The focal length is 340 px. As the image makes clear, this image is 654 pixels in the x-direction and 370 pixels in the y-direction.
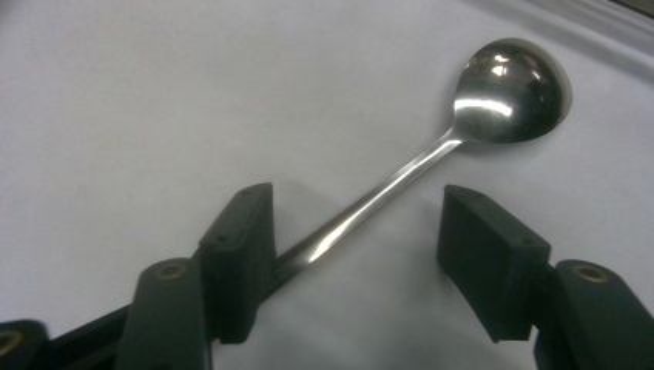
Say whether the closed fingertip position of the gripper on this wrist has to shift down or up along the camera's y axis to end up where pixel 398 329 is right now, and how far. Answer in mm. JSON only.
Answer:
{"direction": "down", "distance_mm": 38}

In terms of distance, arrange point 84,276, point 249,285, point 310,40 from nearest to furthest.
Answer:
point 249,285 < point 84,276 < point 310,40

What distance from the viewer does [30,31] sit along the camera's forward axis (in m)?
0.126

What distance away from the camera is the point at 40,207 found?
111 millimetres

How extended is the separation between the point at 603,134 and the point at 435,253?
0.075 metres

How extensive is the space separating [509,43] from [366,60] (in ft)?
0.172

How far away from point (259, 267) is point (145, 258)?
53mm

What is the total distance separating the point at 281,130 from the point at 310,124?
0.011 m

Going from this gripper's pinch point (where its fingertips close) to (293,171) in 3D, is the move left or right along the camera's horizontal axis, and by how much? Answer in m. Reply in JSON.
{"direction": "left", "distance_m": 0.020}

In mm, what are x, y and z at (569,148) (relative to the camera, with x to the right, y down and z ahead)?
(85, -13, 117)

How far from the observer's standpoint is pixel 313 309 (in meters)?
0.104

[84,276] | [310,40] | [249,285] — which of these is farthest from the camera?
[310,40]

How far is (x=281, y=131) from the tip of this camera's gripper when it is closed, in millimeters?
36

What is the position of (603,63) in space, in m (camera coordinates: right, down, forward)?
(0.104, -0.045, 0.124)

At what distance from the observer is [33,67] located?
0.123 m

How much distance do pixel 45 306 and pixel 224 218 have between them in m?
0.077

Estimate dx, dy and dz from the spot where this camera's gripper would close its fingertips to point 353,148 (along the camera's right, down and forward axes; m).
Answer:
(0.001, -0.019, 0.004)

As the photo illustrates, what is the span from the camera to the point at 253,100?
120mm

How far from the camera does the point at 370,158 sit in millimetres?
116

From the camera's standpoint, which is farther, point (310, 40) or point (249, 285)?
point (310, 40)

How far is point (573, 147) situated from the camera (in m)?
0.117

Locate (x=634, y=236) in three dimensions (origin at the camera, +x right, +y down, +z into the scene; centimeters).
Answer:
(10.2, 1.7, 11.0)

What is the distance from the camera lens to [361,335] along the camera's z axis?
10.2 cm

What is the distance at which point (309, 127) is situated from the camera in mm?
118

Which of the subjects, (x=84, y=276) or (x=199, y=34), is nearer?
(x=84, y=276)

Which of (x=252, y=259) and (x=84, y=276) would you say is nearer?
(x=252, y=259)

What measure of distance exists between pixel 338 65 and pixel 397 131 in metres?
0.033
